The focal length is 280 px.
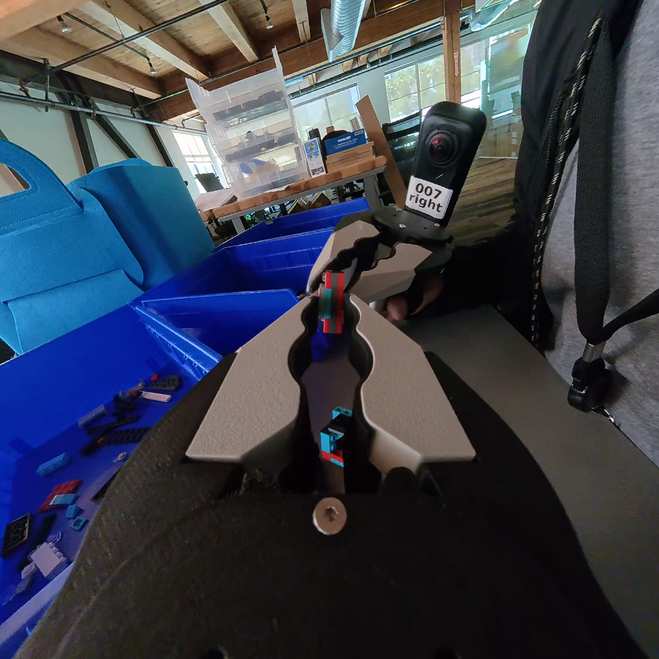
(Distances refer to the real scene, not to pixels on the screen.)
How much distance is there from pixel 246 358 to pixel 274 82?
1.651 meters

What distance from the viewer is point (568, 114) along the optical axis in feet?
0.555

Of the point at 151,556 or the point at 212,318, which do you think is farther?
the point at 212,318

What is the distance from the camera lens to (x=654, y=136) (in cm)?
13.2

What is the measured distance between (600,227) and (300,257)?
387mm

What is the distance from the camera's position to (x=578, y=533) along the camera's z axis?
0.147 m

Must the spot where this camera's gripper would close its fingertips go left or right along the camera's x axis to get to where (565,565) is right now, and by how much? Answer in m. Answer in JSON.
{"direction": "right", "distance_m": 0.040}

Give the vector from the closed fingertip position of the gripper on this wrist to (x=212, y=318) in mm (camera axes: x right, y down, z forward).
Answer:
(-145, 3, 191)

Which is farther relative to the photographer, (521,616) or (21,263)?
(21,263)

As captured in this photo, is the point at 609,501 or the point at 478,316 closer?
the point at 609,501

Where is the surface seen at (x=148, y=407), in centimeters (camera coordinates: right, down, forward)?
(-22.1, 9.6, 33.8)

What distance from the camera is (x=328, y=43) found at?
4460 mm

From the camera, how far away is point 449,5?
438.9cm

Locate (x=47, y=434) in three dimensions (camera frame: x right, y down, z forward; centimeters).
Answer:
(-34.3, 12.8, 33.6)

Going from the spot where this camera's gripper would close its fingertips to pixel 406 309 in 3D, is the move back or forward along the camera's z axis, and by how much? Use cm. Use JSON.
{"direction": "forward", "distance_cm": 6.8}

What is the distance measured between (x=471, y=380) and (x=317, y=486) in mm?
160

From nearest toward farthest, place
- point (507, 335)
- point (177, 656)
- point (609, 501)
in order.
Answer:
point (177, 656)
point (609, 501)
point (507, 335)

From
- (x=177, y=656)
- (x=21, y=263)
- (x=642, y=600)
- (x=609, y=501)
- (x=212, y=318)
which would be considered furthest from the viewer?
(x=21, y=263)

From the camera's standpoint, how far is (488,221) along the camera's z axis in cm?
275.1

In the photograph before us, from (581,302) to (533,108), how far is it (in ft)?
0.664

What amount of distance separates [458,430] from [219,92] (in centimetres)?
169.7

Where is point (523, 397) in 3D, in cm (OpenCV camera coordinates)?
(15.5, 5.5, 22.1)

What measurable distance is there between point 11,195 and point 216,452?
0.527 m

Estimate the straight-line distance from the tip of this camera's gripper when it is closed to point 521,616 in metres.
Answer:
0.129

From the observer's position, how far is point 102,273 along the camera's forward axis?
423mm

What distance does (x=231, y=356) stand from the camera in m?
0.094

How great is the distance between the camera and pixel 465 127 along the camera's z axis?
195mm
